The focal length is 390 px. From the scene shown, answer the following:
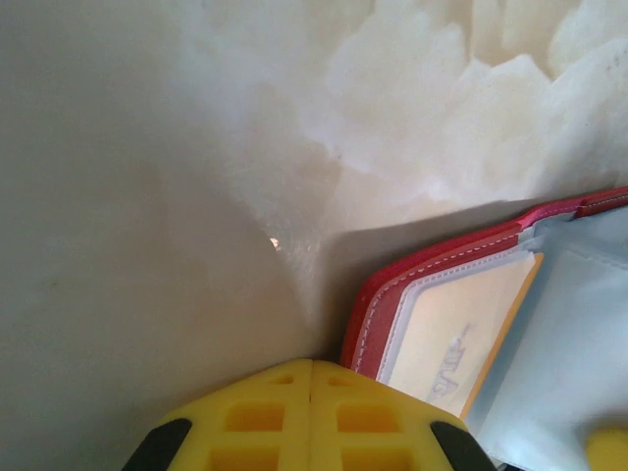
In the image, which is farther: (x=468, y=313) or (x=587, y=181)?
(x=587, y=181)

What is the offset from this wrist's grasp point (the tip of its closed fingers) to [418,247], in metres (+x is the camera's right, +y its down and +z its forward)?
(0.026, -0.032, 0.000)

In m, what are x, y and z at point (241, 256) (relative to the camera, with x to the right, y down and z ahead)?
(-0.011, 0.003, 0.066)

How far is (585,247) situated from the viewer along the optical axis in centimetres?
10.9

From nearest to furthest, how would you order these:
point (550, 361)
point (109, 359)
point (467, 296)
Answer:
1. point (109, 359)
2. point (467, 296)
3. point (550, 361)

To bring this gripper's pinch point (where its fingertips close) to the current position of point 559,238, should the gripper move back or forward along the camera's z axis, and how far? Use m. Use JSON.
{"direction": "forward", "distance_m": 0.018}

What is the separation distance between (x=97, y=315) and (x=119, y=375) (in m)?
0.01

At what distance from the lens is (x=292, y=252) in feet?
0.23

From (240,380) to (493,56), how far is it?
0.275 ft

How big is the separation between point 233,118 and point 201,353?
0.140 ft

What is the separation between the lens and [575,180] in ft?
0.42

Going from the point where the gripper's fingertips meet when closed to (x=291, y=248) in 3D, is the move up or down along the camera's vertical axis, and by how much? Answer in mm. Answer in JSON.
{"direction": "up", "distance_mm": 32}

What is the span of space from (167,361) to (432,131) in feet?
0.22

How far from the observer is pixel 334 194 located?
0.07m

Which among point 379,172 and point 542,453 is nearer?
point 379,172

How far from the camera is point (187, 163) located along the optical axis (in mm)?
53

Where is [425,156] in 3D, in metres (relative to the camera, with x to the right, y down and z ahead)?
(0.024, -0.017, 0.080)

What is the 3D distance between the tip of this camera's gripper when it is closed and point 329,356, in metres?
0.007

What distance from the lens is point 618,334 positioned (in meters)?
0.11

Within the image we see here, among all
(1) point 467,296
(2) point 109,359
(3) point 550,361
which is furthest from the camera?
(3) point 550,361

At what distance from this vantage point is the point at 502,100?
0.09 meters

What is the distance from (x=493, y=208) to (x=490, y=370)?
6.4 cm

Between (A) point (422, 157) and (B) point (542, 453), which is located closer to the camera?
(A) point (422, 157)

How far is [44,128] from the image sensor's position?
4.2 centimetres

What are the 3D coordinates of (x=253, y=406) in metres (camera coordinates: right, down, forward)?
(-0.010, 0.031, 0.071)

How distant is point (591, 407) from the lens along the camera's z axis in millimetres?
120

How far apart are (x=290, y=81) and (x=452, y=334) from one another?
0.08m
